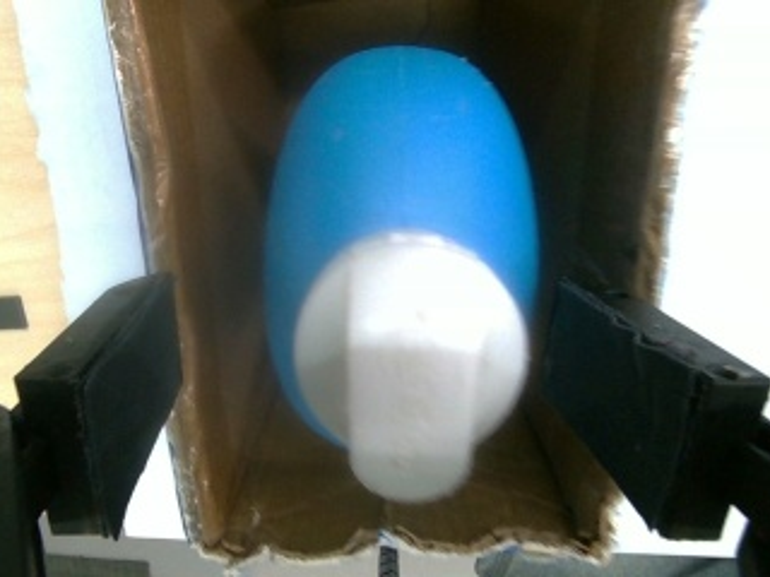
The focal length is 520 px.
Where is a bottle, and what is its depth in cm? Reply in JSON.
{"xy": [400, 244], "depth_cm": 6.3}
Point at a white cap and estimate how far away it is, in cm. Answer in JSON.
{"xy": [410, 328], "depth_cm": 5.7}
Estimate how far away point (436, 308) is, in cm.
5.7
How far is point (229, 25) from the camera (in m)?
0.154
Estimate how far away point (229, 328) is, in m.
0.143
